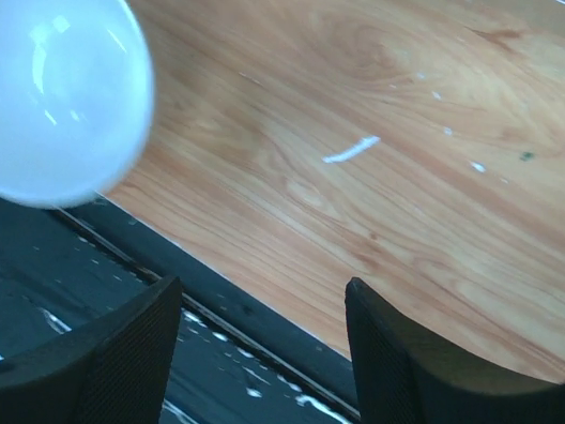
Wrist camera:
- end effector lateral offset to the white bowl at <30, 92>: left by 119 millimetres
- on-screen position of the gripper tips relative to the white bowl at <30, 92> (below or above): below
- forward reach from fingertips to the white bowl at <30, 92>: 115 millimetres
